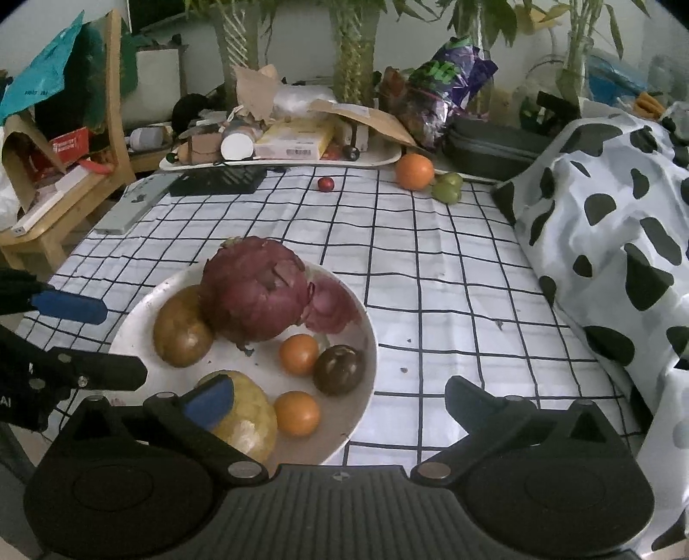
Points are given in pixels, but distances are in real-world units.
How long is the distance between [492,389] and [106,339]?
13.23 inches

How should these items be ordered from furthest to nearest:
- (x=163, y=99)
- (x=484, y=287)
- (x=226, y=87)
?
(x=163, y=99), (x=226, y=87), (x=484, y=287)

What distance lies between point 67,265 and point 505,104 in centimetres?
91.3

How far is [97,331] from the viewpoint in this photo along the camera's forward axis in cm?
25.3

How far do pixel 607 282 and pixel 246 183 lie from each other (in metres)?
0.454

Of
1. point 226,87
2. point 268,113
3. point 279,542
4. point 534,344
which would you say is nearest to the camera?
point 279,542

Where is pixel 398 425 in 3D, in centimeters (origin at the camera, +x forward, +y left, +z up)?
(20.1, -3.9, -8.3)

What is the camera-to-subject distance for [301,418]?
178 millimetres

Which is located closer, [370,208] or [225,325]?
[225,325]

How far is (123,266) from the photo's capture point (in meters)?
0.320

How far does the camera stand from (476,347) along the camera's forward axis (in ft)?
0.791

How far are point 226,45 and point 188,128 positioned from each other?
359mm

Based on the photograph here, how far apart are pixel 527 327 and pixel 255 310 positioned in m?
0.229

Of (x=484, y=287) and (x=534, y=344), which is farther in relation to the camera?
(x=484, y=287)

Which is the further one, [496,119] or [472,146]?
[496,119]

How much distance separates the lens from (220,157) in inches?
18.48

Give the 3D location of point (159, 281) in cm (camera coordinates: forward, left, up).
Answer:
(30.1, 18.9, 2.0)

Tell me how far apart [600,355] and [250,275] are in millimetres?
300

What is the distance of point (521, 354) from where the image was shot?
0.770 ft

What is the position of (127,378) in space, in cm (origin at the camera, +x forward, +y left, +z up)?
(12.8, 10.2, -3.7)

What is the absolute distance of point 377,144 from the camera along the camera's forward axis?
0.507 meters

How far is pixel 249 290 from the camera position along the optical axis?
19.4 cm

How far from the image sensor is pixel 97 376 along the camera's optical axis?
0.364ft
